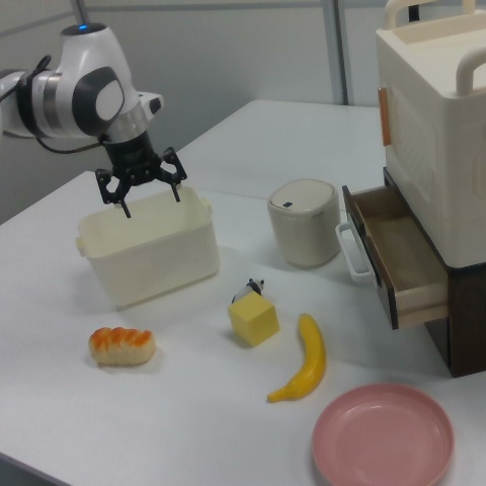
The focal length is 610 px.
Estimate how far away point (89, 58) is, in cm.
89.3
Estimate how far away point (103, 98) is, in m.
0.891
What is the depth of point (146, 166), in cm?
108.4
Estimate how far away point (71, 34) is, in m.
0.896
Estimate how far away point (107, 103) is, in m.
0.901
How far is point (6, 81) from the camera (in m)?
0.882
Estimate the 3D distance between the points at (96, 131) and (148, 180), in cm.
20.8
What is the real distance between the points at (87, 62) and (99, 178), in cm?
23.5
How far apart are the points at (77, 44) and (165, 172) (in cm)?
29.2
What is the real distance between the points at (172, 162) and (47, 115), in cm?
26.0
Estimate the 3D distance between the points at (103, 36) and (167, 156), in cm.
24.3
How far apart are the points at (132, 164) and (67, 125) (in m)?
0.176
